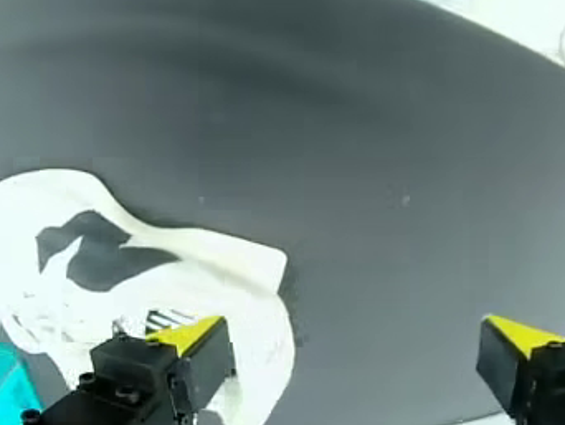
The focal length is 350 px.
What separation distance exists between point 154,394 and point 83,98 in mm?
231

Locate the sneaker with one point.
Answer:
(111,265)

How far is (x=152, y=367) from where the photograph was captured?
0.071 m

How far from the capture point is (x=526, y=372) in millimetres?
62

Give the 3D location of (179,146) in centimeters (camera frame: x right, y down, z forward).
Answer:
(-7.3, -4.4, 23.1)

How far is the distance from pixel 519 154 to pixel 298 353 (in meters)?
0.248

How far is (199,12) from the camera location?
0.673ft

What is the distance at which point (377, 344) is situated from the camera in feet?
0.917

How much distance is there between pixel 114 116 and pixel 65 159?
5.8 cm

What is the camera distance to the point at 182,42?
211 mm

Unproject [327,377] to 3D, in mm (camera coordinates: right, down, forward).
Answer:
(35, 150, 290)

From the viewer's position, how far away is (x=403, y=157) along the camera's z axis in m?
0.232

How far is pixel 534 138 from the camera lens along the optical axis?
0.225 metres

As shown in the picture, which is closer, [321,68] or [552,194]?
[321,68]

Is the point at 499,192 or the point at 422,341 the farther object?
the point at 422,341

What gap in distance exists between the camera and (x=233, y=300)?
0.202 meters

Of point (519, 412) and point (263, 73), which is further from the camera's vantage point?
point (263, 73)

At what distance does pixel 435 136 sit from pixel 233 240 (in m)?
0.162
